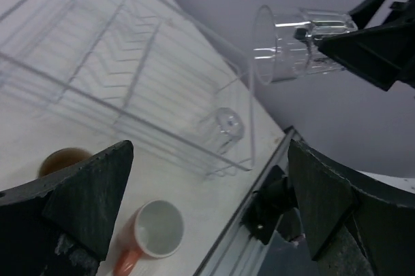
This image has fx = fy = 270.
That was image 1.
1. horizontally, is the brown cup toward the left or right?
Left
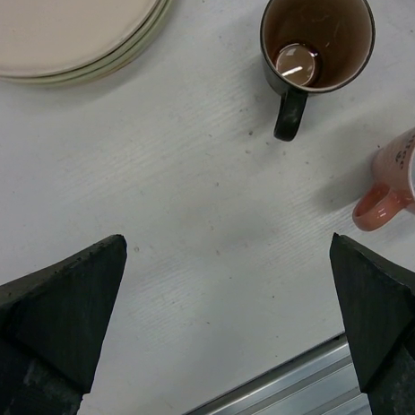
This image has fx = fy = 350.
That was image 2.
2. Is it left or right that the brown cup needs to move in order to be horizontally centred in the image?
Left
